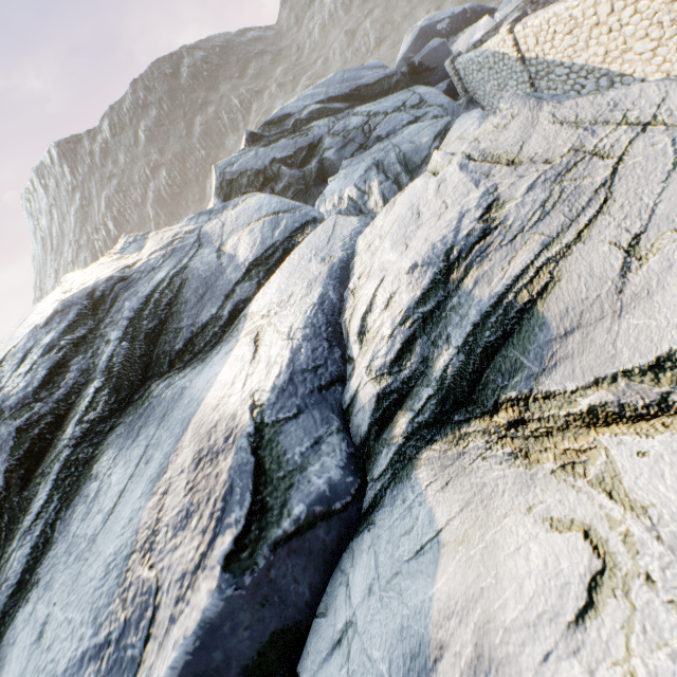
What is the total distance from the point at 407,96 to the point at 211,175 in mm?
69423

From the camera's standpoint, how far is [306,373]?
4.55m

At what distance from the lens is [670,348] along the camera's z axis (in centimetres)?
214

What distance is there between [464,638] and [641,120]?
14.1 feet

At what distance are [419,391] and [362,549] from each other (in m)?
1.66

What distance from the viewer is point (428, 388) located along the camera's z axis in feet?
11.0

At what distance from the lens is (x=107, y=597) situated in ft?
12.0

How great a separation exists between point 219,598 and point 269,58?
102057 millimetres

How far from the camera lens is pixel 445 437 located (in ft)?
10.6

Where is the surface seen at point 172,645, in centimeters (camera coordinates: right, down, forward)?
(-133, 247, 272)

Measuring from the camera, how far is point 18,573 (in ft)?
16.8

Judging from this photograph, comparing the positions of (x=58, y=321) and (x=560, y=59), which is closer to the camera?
(x=58, y=321)

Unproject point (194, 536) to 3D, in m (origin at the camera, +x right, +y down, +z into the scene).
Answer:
(-1.46, 2.00, 3.41)

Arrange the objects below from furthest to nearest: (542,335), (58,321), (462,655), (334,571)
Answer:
1. (58,321)
2. (334,571)
3. (542,335)
4. (462,655)

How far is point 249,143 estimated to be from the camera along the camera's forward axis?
18.1 m

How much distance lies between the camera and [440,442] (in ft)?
10.6

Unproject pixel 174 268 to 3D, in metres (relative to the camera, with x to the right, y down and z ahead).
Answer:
(-4.90, -2.10, 10.09)

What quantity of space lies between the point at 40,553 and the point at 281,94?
8141cm

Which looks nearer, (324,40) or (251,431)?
(251,431)

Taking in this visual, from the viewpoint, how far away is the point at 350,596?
3131mm

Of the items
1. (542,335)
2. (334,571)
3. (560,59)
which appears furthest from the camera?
(560,59)

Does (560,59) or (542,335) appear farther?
(560,59)

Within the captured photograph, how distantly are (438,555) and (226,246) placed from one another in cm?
962
